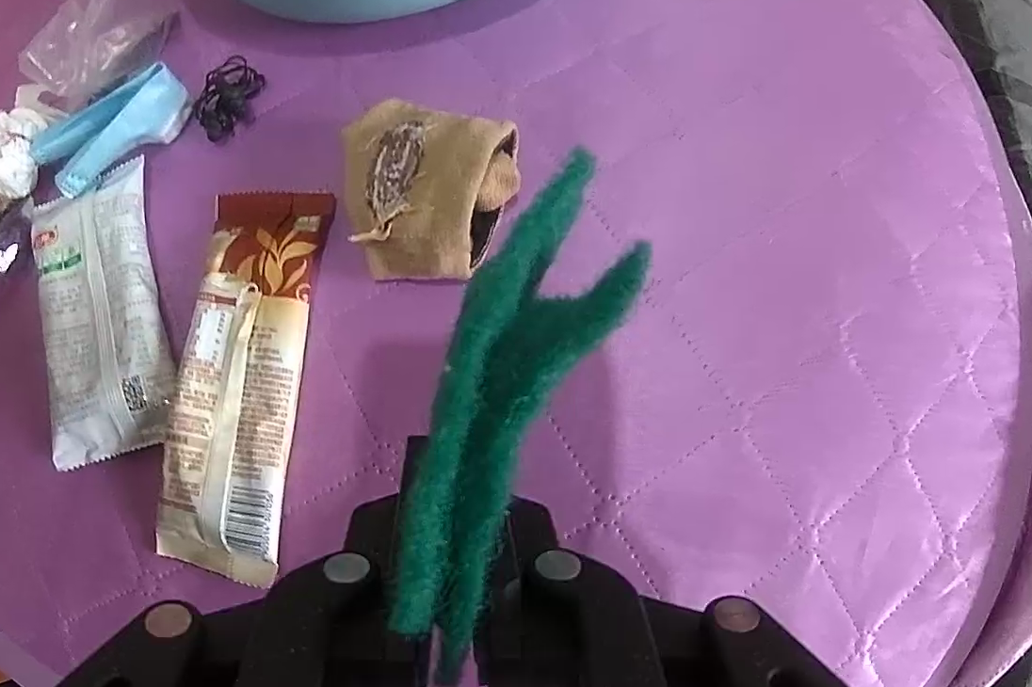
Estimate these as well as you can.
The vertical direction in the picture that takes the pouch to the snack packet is down.
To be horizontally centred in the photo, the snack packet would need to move right.
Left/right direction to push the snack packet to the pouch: right.
